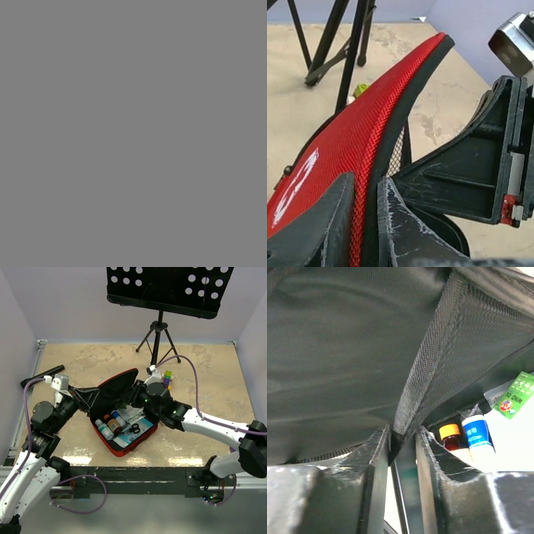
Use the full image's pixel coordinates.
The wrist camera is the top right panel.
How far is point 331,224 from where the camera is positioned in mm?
94

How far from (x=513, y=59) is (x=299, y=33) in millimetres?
386

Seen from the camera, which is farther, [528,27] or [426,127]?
[426,127]

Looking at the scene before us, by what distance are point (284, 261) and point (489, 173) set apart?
0.19 m

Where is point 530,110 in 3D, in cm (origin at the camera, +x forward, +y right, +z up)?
(24.4, 8.7, 1.6)

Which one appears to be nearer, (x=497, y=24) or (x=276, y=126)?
(x=276, y=126)

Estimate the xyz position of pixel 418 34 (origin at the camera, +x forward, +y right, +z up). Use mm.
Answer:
(914, 45, 251)

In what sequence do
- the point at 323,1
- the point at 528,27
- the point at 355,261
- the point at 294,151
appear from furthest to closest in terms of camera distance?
the point at 323,1
the point at 294,151
the point at 528,27
the point at 355,261

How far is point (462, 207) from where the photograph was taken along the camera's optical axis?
242mm

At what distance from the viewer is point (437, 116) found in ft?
2.35

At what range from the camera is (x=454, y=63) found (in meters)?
0.90

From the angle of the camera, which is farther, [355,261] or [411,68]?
[411,68]

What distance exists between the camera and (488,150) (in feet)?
0.80

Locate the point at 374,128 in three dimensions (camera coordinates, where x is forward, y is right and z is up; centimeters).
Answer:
(15.6, -1.1, 0.2)

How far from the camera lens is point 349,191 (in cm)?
12.8

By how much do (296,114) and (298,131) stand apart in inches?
1.30

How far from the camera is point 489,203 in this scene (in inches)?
9.44

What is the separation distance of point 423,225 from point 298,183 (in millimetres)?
107

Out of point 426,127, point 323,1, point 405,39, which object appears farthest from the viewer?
point 405,39

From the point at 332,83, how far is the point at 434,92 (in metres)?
0.23

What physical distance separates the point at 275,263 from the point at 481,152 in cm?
19.5

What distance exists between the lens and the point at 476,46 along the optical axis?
3.049ft

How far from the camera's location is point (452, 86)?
32.14 inches
